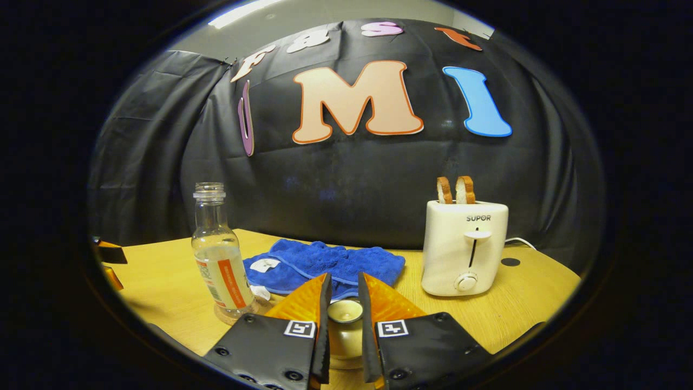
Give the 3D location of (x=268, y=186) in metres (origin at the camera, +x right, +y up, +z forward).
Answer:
(-0.274, 0.052, 0.565)

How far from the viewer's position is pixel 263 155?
0.545m

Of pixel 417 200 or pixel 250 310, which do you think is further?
pixel 417 200

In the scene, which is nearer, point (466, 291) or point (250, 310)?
point (250, 310)

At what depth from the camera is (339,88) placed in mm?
427

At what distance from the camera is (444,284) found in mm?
210

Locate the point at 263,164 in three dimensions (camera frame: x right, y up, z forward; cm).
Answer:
(-29.2, 14.1, 55.1)

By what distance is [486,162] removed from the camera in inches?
13.85

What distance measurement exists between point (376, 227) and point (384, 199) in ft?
0.323

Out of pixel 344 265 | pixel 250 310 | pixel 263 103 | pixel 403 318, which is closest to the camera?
pixel 403 318

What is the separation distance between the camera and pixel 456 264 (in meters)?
0.202

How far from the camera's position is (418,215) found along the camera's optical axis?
44.4cm

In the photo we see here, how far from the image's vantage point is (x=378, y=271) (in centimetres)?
27.5

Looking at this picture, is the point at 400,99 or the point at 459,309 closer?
the point at 459,309

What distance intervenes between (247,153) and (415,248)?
0.692 m

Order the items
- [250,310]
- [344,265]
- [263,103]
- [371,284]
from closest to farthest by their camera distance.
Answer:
[371,284] → [250,310] → [344,265] → [263,103]

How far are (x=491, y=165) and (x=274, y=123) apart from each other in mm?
703

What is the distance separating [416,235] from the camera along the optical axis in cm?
45.9

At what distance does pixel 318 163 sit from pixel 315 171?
0.029 meters

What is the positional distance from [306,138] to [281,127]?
0.423 feet

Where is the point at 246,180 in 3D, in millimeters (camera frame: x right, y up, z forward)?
(-391, 86, 592)

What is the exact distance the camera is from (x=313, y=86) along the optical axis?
0.439m

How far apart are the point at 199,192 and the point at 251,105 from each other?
606mm
